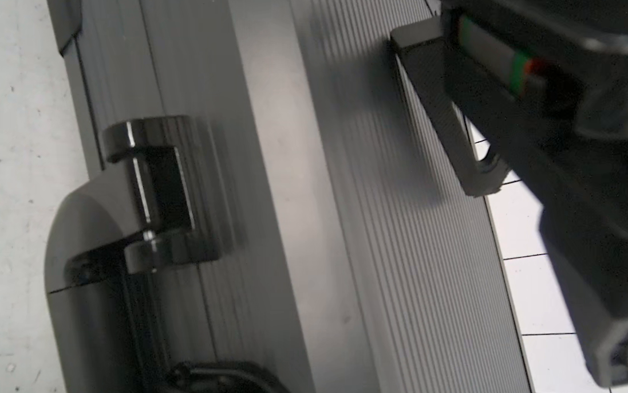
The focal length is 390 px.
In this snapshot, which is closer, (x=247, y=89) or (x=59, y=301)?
(x=247, y=89)

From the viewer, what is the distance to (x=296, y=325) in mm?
78

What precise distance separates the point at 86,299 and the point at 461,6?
122 millimetres

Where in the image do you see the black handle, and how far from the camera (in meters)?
[145,187], 0.091 meters

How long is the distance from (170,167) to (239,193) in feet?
0.08

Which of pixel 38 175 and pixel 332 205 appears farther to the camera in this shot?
pixel 38 175

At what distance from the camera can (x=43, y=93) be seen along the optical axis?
0.450 feet

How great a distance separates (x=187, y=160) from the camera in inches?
3.76

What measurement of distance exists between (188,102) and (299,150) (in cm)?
3.3

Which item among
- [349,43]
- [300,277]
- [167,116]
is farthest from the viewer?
[349,43]

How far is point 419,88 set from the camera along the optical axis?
5.90 inches

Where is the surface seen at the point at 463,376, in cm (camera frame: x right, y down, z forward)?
(5.8, 6.6, 15.0)

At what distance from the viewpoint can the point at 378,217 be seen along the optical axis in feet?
0.37

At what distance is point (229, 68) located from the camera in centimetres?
8.6

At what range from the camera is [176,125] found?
9.6cm

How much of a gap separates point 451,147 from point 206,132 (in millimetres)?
108

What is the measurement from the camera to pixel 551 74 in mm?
72

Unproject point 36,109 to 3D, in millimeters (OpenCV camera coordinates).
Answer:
(-99, -29, 134)
